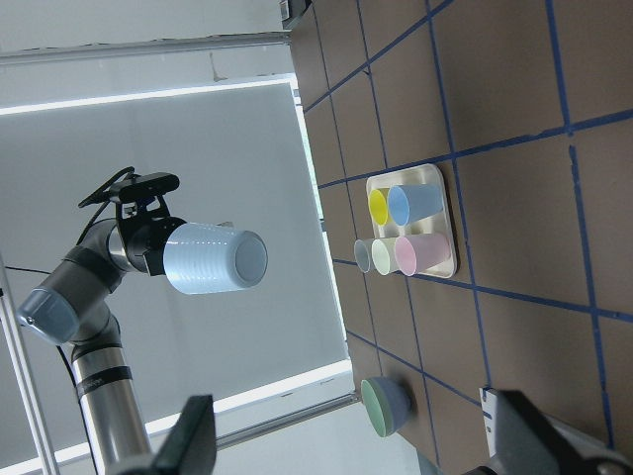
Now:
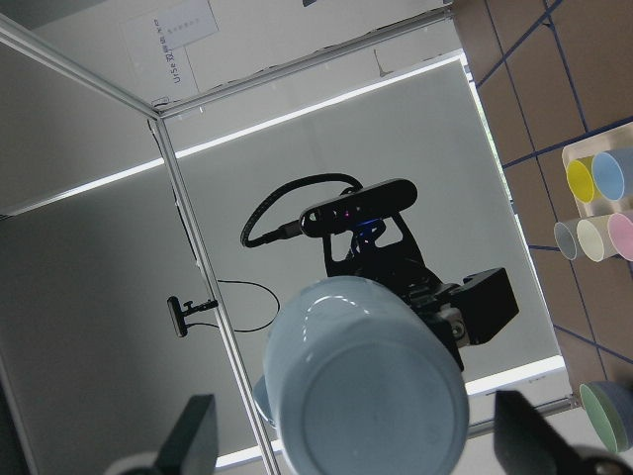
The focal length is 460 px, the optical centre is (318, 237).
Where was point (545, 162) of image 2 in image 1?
[353, 188]
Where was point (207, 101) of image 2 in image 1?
[18, 62]
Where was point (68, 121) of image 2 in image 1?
out of view
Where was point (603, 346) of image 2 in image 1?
[382, 348]
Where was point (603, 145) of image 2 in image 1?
[397, 181]
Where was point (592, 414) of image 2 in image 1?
[369, 403]
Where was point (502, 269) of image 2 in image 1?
moved
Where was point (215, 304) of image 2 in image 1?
[1, 292]
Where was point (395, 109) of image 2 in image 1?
[225, 115]
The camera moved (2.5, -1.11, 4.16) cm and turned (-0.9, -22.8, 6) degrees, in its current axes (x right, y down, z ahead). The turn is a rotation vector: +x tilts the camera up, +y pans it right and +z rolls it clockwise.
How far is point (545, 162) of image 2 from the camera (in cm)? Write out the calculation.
Same point in image 1: (353, 188)
Lens distortion: small
Corrected for the turn = (353, 188) rotated by (0.9, 22.8, -6) degrees = (547, 160)
Shift in x = 547 - 545 = 2 px, too small to triangulate
Estimated depth: about 105.2 cm
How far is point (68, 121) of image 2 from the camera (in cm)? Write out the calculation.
Same point in image 1: out of view, so can't triangulate
Estimated depth: about 256.8 cm
